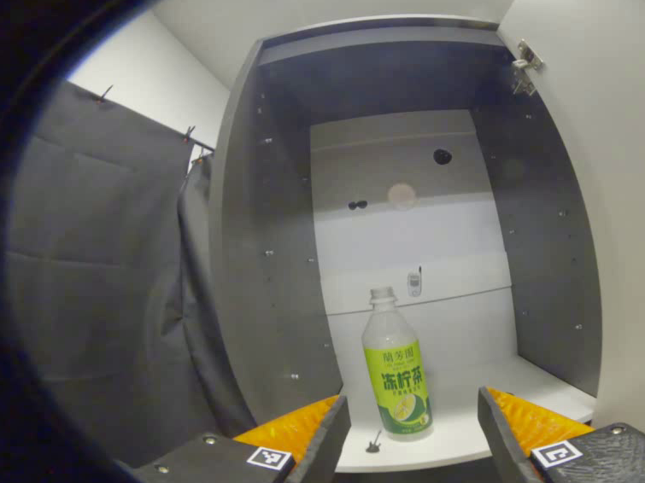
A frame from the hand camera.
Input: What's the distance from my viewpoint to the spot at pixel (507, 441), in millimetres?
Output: 58mm.
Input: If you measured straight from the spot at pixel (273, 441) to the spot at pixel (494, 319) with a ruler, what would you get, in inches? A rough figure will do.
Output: 22in.
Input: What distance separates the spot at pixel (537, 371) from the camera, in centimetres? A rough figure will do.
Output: 32cm.
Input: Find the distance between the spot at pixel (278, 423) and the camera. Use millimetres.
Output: 100mm.
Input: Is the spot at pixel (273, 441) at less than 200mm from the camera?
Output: Yes.
